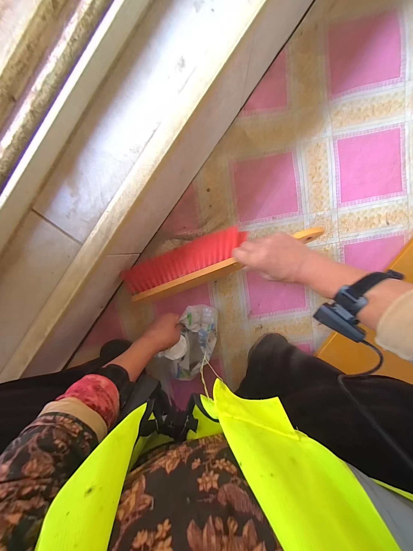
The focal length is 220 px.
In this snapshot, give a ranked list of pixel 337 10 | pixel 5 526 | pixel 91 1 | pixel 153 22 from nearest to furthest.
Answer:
pixel 5 526
pixel 91 1
pixel 153 22
pixel 337 10

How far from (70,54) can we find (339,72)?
55.1 cm

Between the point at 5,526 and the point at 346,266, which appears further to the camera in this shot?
the point at 346,266

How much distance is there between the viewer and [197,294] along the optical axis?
0.561 meters

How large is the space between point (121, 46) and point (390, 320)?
47.9 cm

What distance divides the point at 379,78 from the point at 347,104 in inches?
3.29

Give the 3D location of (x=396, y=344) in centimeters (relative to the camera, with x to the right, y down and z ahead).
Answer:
(21.9, 8.0, 25.5)

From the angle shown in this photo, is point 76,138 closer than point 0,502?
No

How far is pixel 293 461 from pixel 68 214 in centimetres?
38.5

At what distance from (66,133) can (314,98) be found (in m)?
0.529

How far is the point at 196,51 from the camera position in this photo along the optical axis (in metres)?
0.294

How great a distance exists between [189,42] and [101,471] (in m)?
0.470

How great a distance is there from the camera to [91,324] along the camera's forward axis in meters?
0.547

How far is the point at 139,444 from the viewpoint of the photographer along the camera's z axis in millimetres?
260

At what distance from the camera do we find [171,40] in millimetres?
292

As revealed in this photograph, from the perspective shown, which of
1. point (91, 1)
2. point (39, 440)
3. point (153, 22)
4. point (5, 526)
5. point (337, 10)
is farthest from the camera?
point (337, 10)

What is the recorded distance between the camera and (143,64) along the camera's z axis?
29.6cm

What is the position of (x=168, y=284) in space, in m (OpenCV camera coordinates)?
(-0.077, 0.018, 0.450)

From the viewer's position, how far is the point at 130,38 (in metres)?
0.289

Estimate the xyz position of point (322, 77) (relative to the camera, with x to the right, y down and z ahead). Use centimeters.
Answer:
(26.3, -44.9, 50.2)

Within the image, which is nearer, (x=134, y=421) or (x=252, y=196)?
(x=134, y=421)

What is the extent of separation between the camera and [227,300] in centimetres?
56.9

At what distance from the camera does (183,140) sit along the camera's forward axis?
0.341 m
